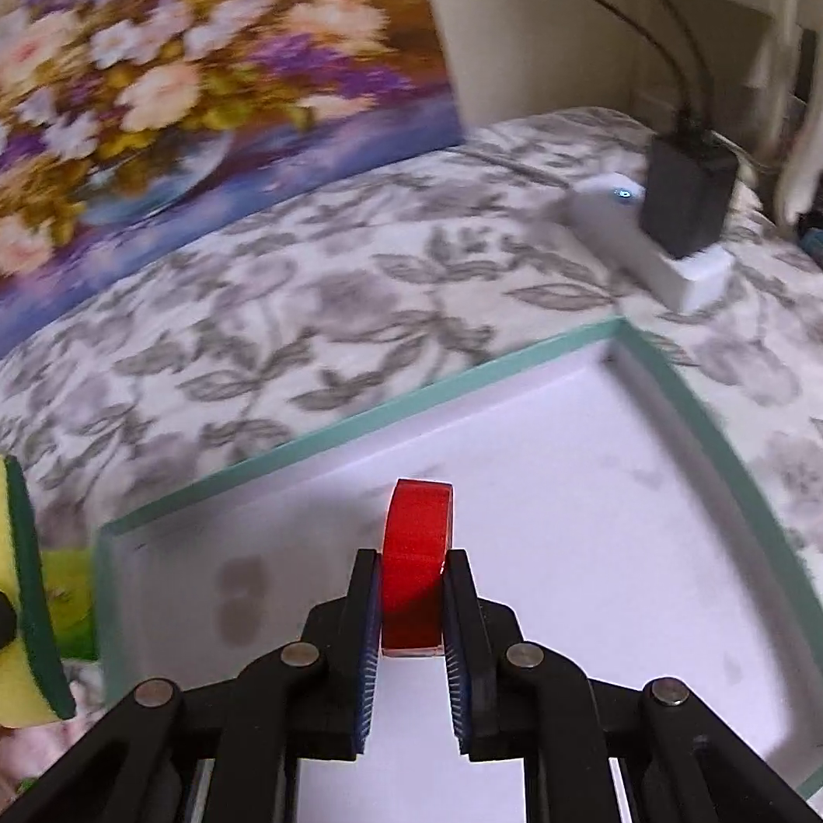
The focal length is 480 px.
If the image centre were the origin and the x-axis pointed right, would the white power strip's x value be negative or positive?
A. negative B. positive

B.

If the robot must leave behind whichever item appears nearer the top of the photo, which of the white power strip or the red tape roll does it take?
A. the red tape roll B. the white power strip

A.

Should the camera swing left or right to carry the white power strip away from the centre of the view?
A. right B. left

B.

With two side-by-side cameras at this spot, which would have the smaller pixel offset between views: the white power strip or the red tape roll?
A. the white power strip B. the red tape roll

A.

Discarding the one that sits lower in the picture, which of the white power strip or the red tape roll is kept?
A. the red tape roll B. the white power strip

B.

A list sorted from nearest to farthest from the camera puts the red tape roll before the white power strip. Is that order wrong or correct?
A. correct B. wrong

A.

